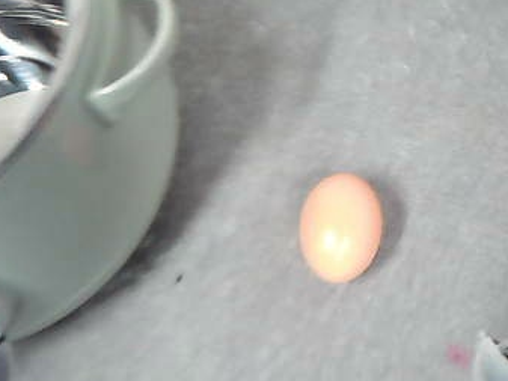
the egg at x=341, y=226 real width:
4 cm
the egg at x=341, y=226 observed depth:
34 cm
